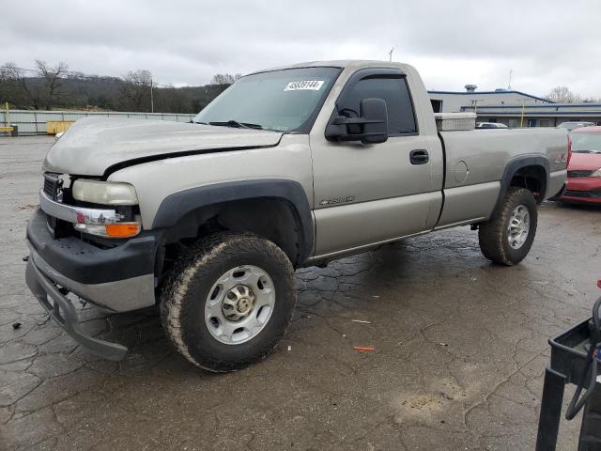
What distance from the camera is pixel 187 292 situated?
273cm

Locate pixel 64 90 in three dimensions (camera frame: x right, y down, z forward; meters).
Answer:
(-24.27, -13.85, 49.28)

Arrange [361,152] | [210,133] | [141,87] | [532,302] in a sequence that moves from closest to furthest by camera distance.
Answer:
[210,133], [361,152], [532,302], [141,87]

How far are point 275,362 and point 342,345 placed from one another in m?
0.53

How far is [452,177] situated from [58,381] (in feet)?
11.2

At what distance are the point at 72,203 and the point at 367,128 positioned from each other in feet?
6.45

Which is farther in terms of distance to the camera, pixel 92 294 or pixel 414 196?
pixel 414 196

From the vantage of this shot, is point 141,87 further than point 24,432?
Yes

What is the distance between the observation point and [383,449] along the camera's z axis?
2.37m

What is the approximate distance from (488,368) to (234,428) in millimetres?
1700

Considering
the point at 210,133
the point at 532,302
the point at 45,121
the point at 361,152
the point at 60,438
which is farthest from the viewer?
the point at 45,121

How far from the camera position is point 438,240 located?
6.50 metres

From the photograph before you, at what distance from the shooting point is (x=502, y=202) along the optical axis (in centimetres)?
496

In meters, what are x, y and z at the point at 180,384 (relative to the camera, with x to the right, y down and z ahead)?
(-0.73, 0.97, 2.91)

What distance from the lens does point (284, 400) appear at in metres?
2.76

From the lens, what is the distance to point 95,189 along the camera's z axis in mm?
2555

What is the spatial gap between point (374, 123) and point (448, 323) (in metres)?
1.69

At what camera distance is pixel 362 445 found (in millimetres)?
2389

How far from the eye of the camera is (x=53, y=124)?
118 feet

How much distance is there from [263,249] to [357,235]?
0.92 metres

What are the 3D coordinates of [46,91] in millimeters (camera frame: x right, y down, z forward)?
(-25502, -13435, 48156)

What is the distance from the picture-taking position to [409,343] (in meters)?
3.47
